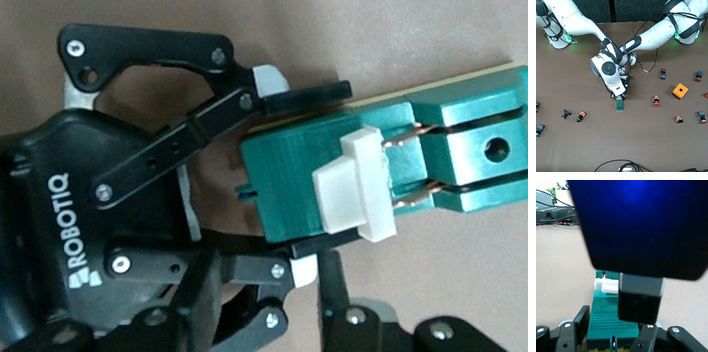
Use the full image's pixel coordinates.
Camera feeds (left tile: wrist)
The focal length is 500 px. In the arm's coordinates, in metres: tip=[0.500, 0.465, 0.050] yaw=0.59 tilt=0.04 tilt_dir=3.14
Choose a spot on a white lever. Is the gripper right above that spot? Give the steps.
White lever: pixel (351, 186)
Where the gripper would land: (269, 258)
Error right in the image ≈ 0.030 m
Error up in the image ≈ 0.032 m
Image right, in the arm's axes = (cos(yaw), sin(yaw)) = (cos(0.59), sin(0.59)) = (0.831, 0.556)
Image up, in the arm's axes = (-sin(yaw), cos(yaw)) = (-0.556, 0.831)
Move = error right × image right + error up × image up = 0.030 × (0.831, 0.556) + 0.032 × (-0.556, 0.831) = (0.007, 0.043) m
Goal = tip + move = (0.500, 0.465) + (0.007, 0.043) = (0.507, 0.508) m
Distance to move = √(0.007² + 0.043²) = 0.044 m
Lined up (within 0.02 m)? 0.044 ≥ 0.02, so no
